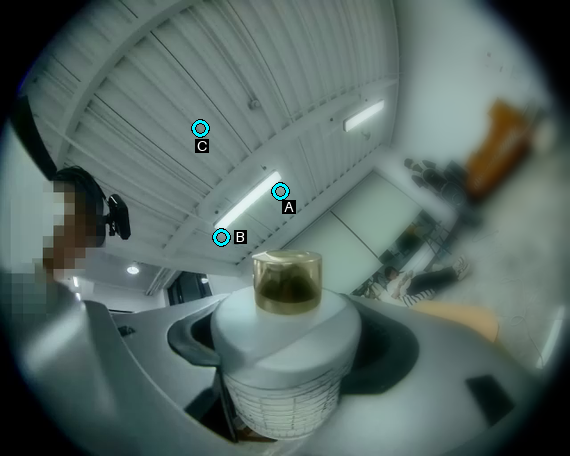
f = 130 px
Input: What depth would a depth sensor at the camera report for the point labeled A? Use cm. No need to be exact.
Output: 243 cm
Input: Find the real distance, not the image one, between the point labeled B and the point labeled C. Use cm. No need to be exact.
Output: 188 cm
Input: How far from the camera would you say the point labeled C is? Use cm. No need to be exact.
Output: 108 cm
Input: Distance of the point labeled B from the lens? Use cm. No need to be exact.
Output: 246 cm
